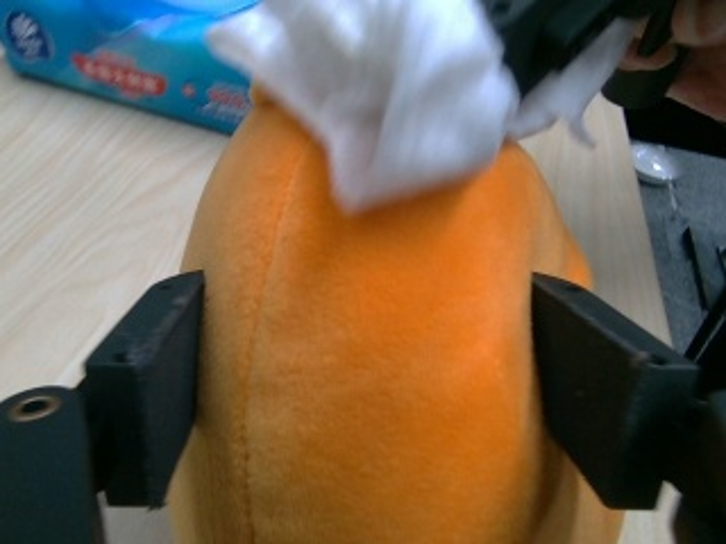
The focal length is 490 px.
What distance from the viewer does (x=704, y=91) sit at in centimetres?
19.1

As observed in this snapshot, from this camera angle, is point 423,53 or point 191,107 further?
point 191,107

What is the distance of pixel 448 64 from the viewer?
2.59 inches

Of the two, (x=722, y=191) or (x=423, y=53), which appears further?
(x=722, y=191)

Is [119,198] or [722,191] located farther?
[722,191]

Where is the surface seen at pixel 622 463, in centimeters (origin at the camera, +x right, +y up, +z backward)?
(3.6, -2.7, -7.3)

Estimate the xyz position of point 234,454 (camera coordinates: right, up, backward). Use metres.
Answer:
(-0.019, -0.027, -0.071)

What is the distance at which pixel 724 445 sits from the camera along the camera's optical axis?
0.06m

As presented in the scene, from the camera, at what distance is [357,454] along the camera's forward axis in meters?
0.07

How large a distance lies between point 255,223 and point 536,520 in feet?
0.21

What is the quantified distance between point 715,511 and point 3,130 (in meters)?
0.33

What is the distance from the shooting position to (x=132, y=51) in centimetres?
25.4

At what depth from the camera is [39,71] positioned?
0.28 m

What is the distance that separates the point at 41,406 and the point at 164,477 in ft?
0.06

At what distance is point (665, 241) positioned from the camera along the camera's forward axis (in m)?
1.34

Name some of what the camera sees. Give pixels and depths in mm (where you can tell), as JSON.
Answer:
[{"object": "ball", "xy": [370, 375], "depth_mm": 73}, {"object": "wipe", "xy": [393, 91]}]

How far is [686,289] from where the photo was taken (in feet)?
4.04

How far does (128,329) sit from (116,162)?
221 mm
